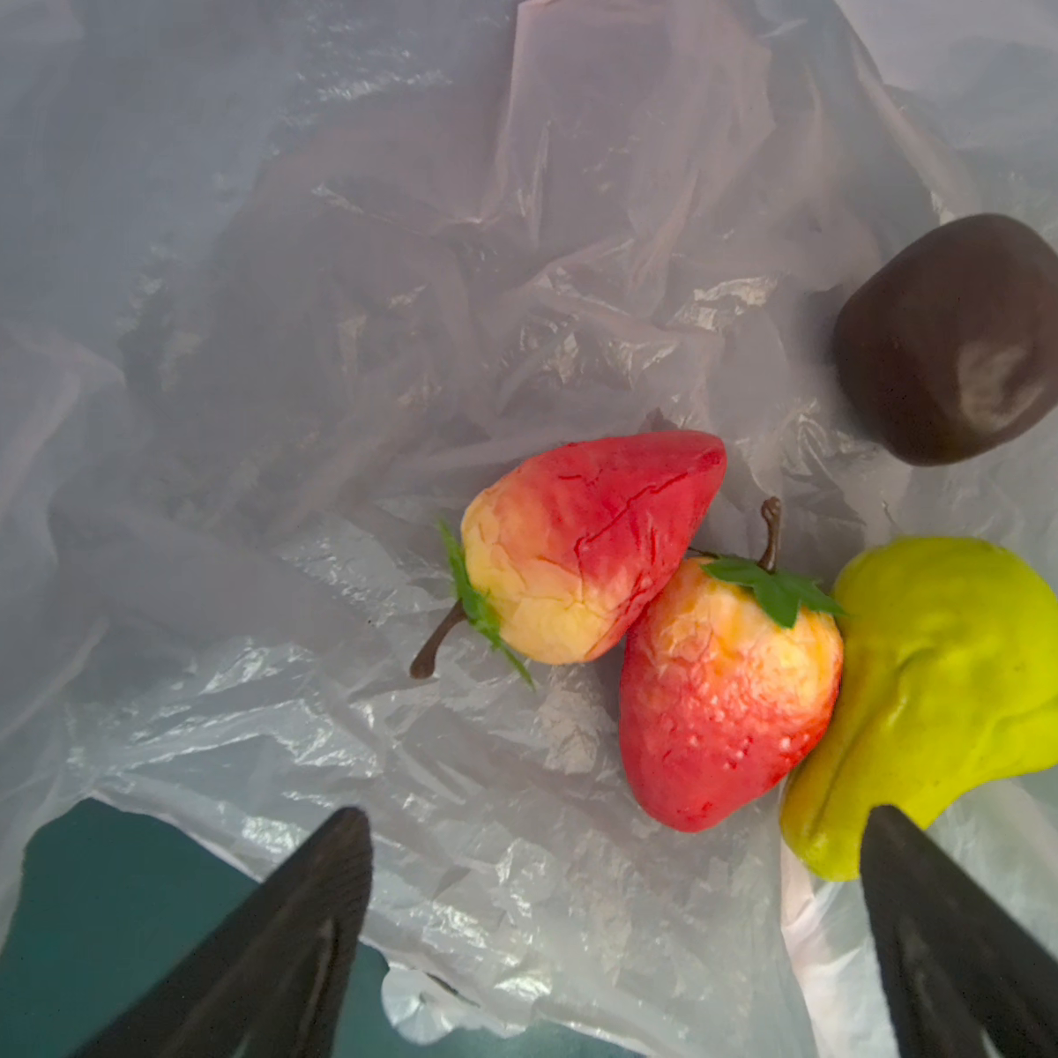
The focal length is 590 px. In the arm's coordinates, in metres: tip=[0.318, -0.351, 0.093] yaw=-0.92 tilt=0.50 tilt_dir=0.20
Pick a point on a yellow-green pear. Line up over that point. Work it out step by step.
Yellow-green pear: pixel (951, 677)
Spot straight below the gripper: (547, 699)
Error right in the picture ≈ 0.095 m
Error up in the picture ≈ 0.012 m
Picture right, in the arm's axes = (cos(yaw), sin(yaw)) = (cos(-0.92), sin(-0.92)) = (0.606, -0.796)
Picture up, in the arm's axes = (-sin(yaw), cos(yaw)) = (0.796, 0.606)
Move = error right × picture right + error up × picture up = 0.095 × (0.606, -0.796) + 0.012 × (0.796, 0.606) = (0.067, -0.068) m
New position = tip + move = (0.318, -0.351) + (0.067, -0.068) = (0.385, -0.419) m
Length of the move = √(0.067² + (-0.068)²) = 0.095 m
Lined up to begin with (within 0.02 m)? 0.095 ≥ 0.02, so no
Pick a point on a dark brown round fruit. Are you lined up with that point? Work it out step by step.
Dark brown round fruit: pixel (960, 338)
Spot straight below the gripper: (547, 699)
Error right in the picture ≈ 0.102 m
Error up in the picture ≈ 0.092 m
Picture right, in the arm's axes = (cos(yaw), sin(yaw)) = (cos(-0.92), sin(-0.92)) = (0.606, -0.796)
Picture up, in the arm's axes = (-sin(yaw), cos(yaw)) = (0.796, 0.606)
Move = error right × picture right + error up × picture up = 0.102 × (0.606, -0.796) + 0.092 × (0.796, 0.606) = (0.135, -0.025) m
New position = tip + move = (0.318, -0.351) + (0.135, -0.025) = (0.453, -0.376) m
Length of the move = √(0.135² + (-0.025)²) = 0.137 m
Lined up (within 0.02 m)? 0.137 ≥ 0.02, so no
